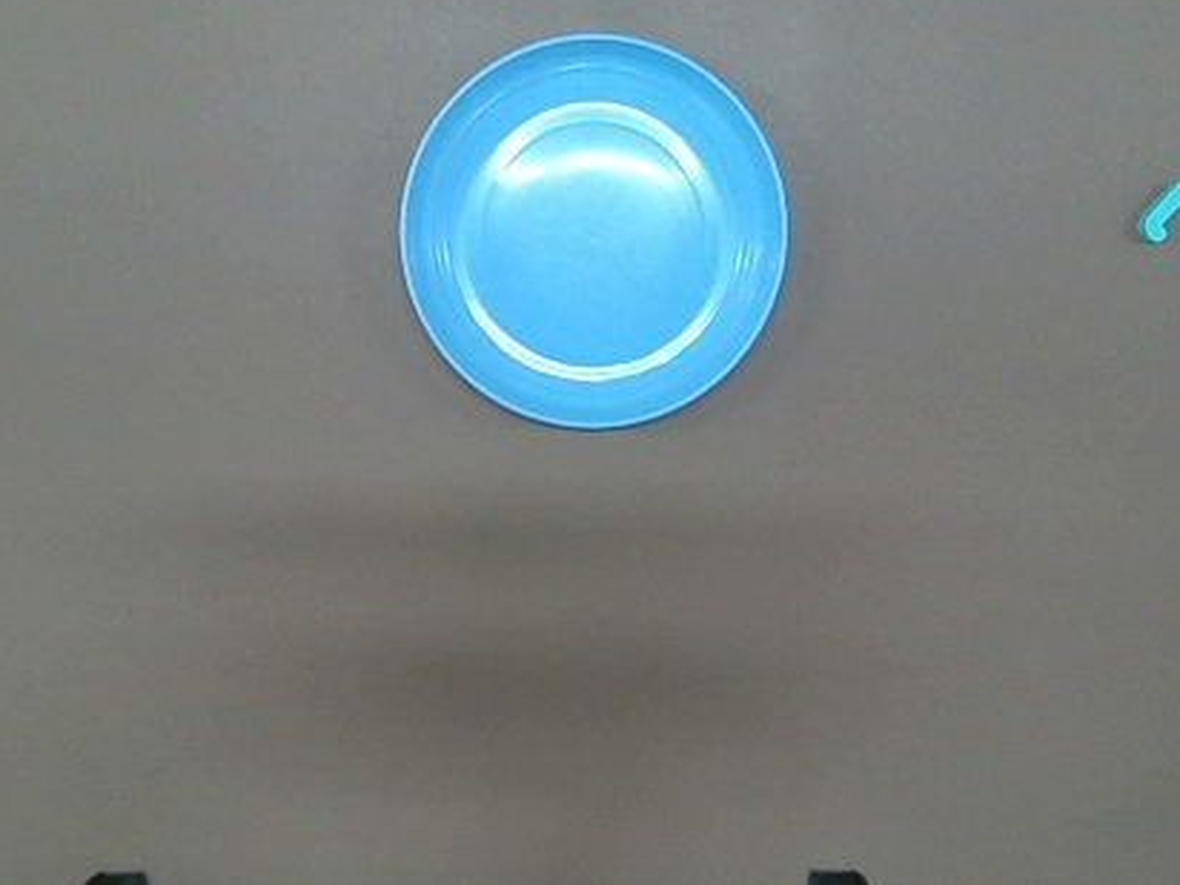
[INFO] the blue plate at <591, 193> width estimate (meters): 0.197
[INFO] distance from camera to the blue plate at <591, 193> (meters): 0.578
